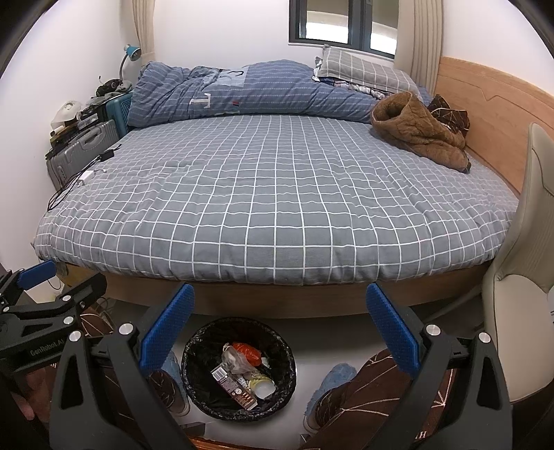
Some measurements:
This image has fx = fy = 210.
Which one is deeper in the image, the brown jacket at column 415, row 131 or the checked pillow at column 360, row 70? checked pillow
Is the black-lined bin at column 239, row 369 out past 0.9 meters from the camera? Nope
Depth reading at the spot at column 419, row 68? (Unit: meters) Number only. 0.969
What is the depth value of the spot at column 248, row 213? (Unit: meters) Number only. 0.405
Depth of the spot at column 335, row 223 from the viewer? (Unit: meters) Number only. 0.385
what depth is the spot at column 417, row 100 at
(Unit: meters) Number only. 0.641
